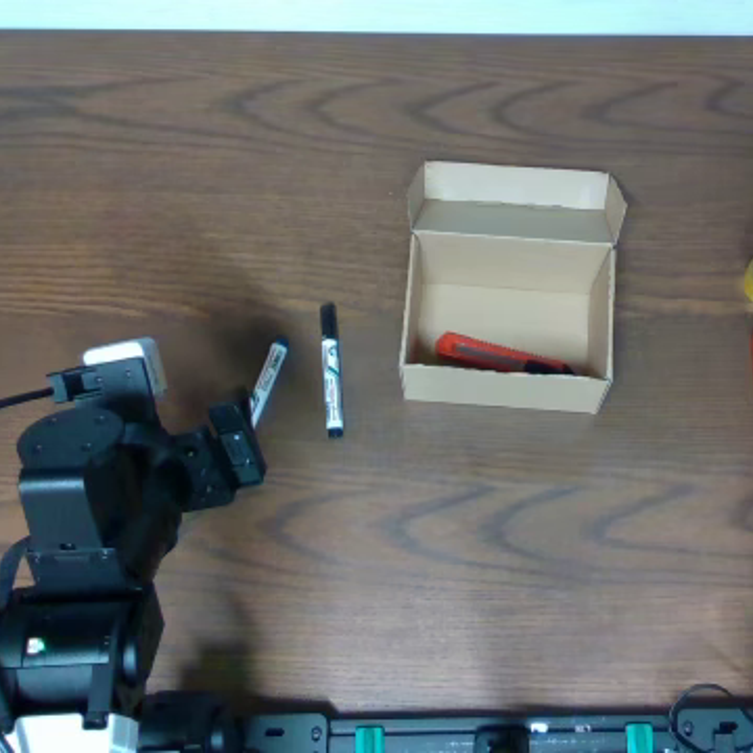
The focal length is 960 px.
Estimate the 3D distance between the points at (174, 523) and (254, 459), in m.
0.075
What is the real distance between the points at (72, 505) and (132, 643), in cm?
8.1
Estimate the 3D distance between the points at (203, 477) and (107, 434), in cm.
12.8
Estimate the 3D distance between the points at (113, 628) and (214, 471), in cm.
16.3
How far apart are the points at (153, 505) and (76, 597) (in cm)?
7.7
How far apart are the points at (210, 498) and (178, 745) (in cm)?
17.2
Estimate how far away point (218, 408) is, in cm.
66.1
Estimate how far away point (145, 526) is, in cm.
59.2
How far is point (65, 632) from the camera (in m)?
0.507
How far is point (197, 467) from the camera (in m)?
0.655
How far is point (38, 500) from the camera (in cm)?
51.2
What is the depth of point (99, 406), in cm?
56.2
